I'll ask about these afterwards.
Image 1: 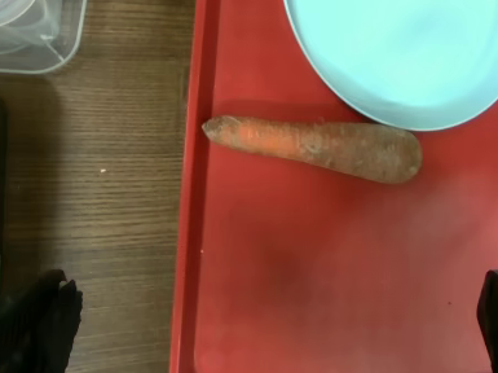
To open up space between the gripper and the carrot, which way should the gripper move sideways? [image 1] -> left
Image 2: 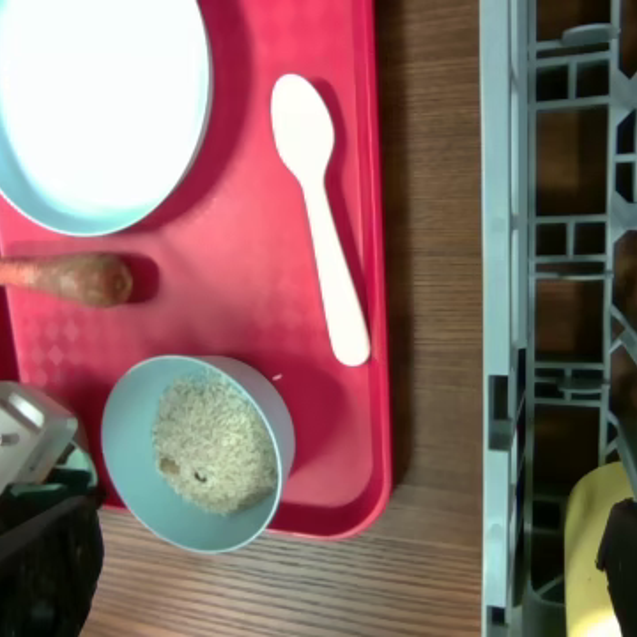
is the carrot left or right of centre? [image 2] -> left
